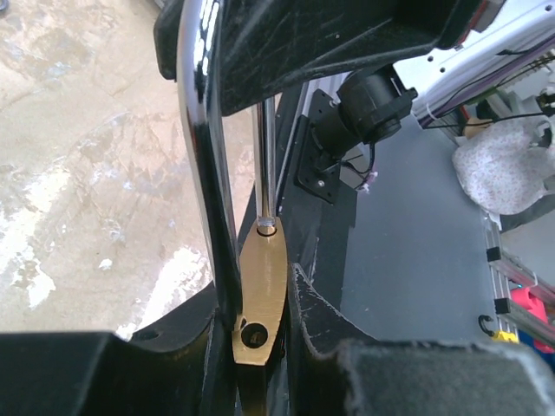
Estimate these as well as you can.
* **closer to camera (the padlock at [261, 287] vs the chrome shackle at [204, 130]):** the chrome shackle
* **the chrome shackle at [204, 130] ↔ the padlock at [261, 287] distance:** 59mm
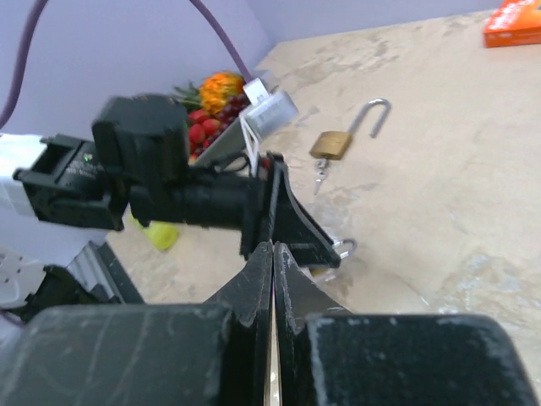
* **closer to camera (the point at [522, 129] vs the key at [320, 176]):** the point at [522, 129]
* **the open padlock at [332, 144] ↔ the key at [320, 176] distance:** 55mm
